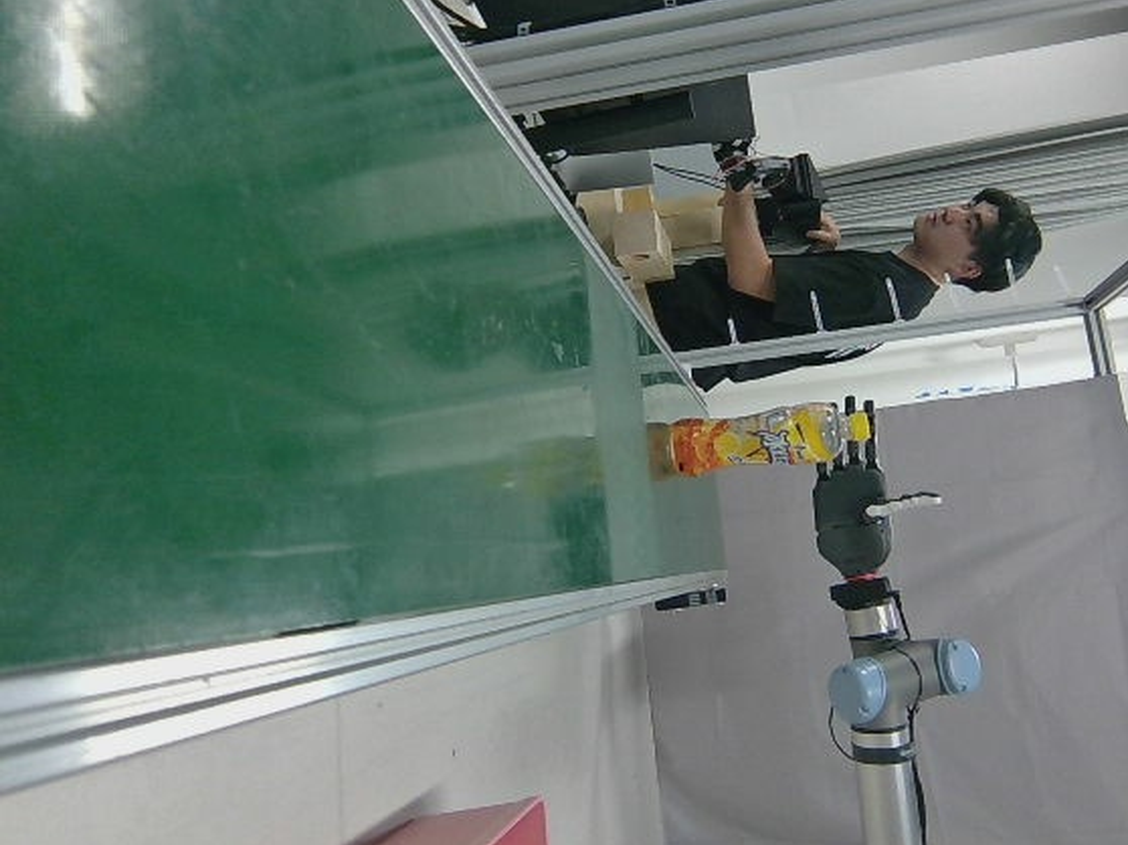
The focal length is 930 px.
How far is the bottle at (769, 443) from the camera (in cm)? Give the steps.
True size ≈ 6.3 cm
Edges: (766, 413), (771, 463)
Size in the image = √((771 − 766)² + (463 − 413)²) = 50 px
Distance from the camera = focal length × true size / size in the image = 930 × 6.3 / 50 = 117.2 cm
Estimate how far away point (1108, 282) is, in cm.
158.2
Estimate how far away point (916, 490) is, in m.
1.698
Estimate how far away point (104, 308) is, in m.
0.182
